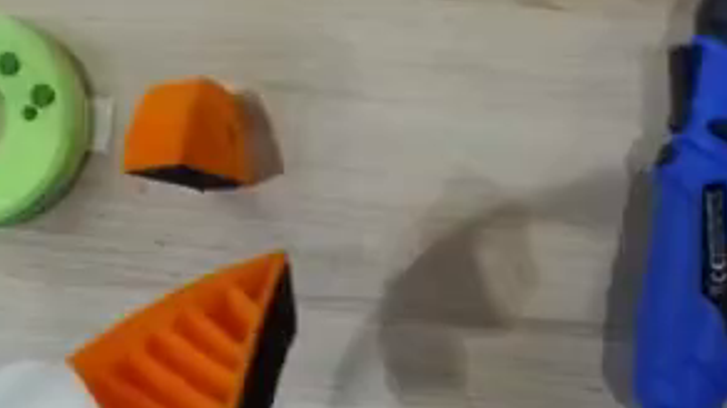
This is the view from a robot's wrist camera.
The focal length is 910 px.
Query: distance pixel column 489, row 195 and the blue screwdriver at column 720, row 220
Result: The 3D distance between pixel column 489, row 195 and the blue screwdriver at column 720, row 220 comes to 9.9 cm.
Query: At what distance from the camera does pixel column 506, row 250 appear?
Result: Pixel column 506, row 250 has a depth from the camera of 38.2 cm.
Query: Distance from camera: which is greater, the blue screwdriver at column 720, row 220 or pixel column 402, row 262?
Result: Between the blue screwdriver at column 720, row 220 and pixel column 402, row 262, the object deeper in the scene is pixel column 402, row 262.
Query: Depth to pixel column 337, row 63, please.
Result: The estimated depth of pixel column 337, row 63 from the camera is 39.7 cm.
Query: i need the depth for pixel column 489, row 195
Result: From the look of it, pixel column 489, row 195 is 38.4 cm from the camera.
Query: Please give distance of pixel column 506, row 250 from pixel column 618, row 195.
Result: Pixel column 506, row 250 and pixel column 618, row 195 sit about 5.3 cm from each other.
